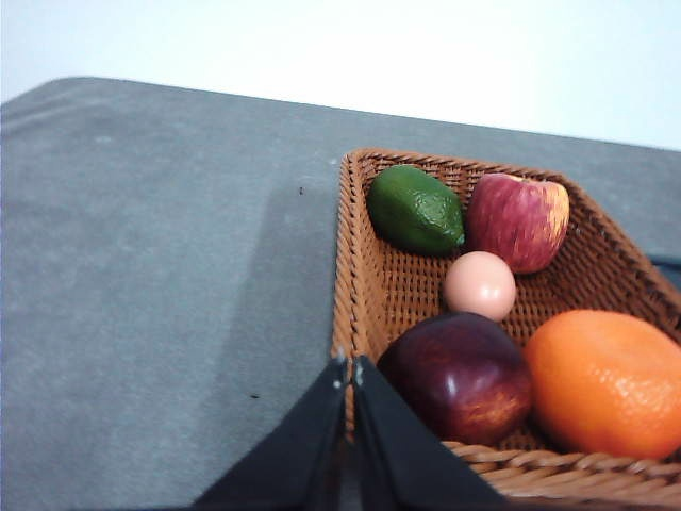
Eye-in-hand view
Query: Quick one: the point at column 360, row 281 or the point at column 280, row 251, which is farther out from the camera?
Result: the point at column 280, row 251
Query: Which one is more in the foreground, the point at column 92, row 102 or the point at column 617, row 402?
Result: the point at column 617, row 402
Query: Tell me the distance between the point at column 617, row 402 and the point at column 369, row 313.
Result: roughly 11.9 centimetres
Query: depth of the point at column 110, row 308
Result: roughly 29.8 centimetres
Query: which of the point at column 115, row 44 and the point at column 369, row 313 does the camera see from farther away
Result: the point at column 115, row 44
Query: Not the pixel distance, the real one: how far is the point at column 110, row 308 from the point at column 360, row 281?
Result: roughly 16.3 centimetres
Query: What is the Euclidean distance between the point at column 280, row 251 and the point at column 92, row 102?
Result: roughly 38.6 centimetres
